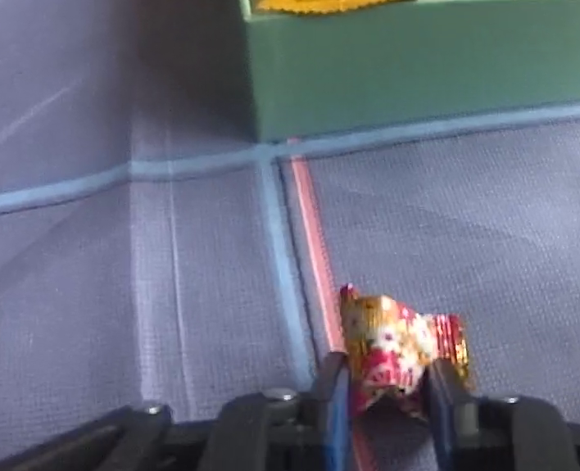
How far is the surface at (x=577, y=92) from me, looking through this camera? 226 millimetres
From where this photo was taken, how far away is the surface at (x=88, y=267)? 200 millimetres
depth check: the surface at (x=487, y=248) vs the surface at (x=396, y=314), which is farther the surface at (x=487, y=248)
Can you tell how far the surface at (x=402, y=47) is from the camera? 196 millimetres
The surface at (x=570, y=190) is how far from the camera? 206 millimetres
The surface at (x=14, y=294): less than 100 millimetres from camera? nope
